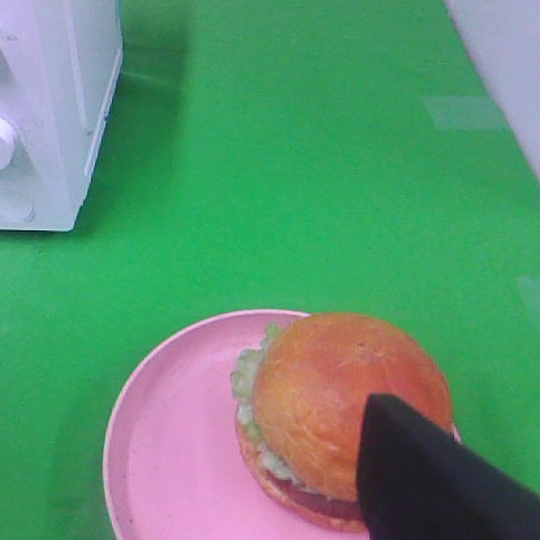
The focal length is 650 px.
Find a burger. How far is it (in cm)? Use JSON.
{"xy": [337, 406], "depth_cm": 31.1}
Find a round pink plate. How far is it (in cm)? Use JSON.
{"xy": [180, 497], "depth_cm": 37.9}
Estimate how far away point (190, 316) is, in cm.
47.3
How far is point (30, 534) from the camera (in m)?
0.37
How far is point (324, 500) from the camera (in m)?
0.35
